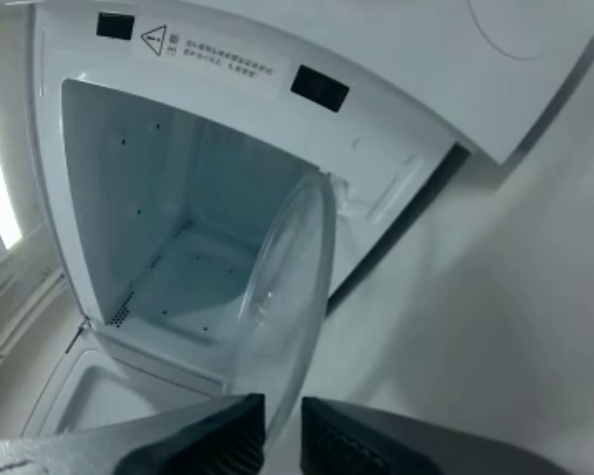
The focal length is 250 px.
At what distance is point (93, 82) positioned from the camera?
9.8cm

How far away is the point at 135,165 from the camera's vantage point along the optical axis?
9.37 inches

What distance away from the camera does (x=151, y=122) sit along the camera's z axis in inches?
9.38

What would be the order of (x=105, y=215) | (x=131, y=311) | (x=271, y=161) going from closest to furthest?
1. (x=105, y=215)
2. (x=131, y=311)
3. (x=271, y=161)

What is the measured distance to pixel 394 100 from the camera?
98 millimetres

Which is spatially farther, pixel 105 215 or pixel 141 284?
pixel 141 284

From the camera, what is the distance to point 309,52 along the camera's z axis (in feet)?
0.30

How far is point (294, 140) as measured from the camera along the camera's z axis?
11.3 cm

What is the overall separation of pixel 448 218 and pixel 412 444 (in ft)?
0.33

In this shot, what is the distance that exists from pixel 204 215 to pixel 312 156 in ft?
1.15

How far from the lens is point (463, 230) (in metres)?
0.11

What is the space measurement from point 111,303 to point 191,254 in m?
0.16

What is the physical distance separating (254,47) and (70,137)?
0.13m

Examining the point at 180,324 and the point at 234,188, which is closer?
the point at 180,324

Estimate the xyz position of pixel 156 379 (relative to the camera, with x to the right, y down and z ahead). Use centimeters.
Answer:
(-16.3, 16.1, 23.6)

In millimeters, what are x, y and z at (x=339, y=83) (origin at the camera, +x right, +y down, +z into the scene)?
(18, -63, 98)

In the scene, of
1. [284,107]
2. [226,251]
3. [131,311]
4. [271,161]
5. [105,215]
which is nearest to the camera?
[284,107]

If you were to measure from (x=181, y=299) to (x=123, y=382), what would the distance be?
13.9cm

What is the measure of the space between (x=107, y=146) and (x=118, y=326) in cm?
21.1

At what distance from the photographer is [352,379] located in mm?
142

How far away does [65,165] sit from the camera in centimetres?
12.7

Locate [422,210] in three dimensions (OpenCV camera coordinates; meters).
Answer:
(0.072, -0.017, 0.140)
